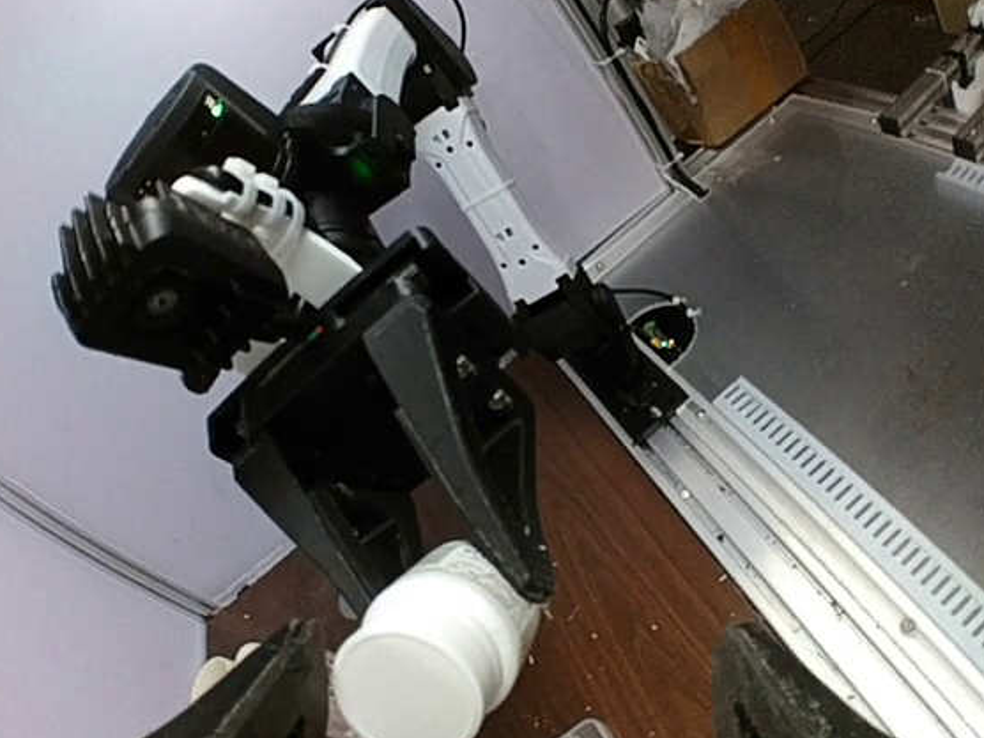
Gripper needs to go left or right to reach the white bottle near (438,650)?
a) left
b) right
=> a) left
